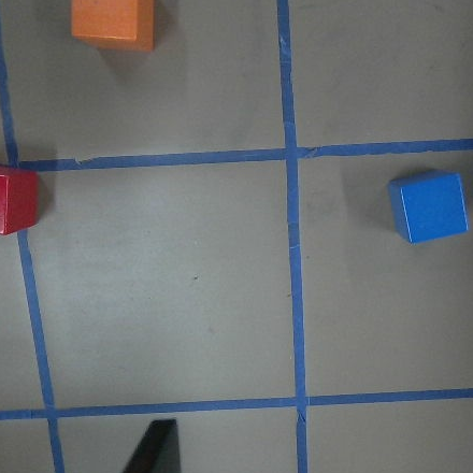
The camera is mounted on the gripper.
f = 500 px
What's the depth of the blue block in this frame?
15.9 in or so.
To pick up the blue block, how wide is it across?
That'd be about 2.3 in.
